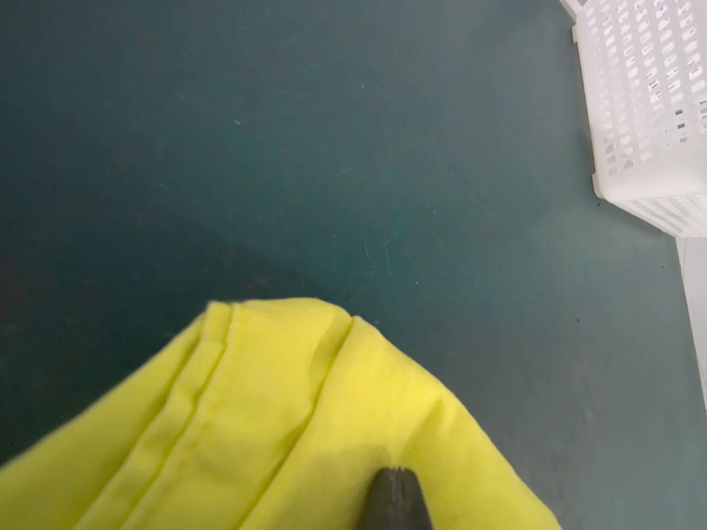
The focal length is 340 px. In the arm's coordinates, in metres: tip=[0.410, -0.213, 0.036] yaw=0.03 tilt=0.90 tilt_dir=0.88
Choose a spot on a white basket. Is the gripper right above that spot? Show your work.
White basket: at (665, 116)
Where the gripper would land: (341, 467)
Gap right in the image ~ 0.261 m
Gap up in the image ~ 0.212 m
Image right, in the arm's axes = (cos(yaw), sin(yaw)) = (cos(0.03), sin(0.03)) = (1.000, 0.030)
Image up, in the arm's axes = (-sin(yaw), cos(yaw)) = (-0.030, 1.000)
Move = gap right * image right + gap up * image up = 0.261 * (1.000, 0.030) + 0.212 * (-0.030, 1.000) = (0.255, 0.220) m
New position = tip + move = (0.410, -0.213) + (0.255, 0.220) = (0.665, 0.007) m
Distance to move = sqrt(0.255**2 + 0.220**2) = 0.337 m
Lined up (within 0.02 m)? 0.337 >= 0.02, so no
